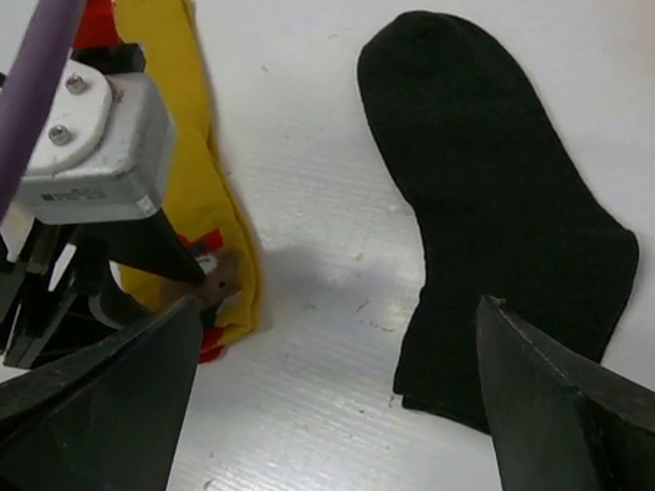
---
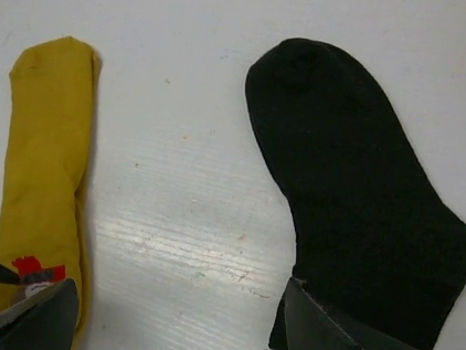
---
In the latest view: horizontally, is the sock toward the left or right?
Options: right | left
right
